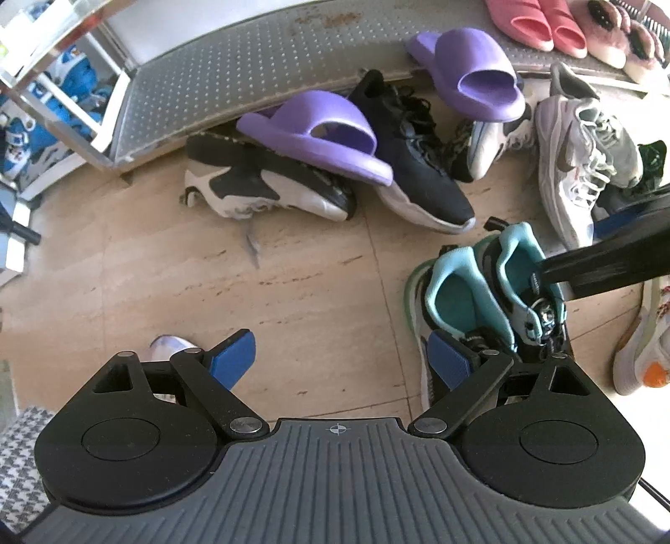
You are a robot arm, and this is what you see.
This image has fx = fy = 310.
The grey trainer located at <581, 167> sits 297 millimetres from the camera.
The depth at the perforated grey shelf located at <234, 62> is 440 millimetres.
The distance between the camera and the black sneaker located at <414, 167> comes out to 314 millimetres.
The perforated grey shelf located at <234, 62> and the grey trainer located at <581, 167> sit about 560 millimetres from each other.
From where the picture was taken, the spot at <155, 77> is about 466 millimetres away.
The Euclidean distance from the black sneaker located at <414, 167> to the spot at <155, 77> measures 553 millimetres.
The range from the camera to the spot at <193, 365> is 84 millimetres.
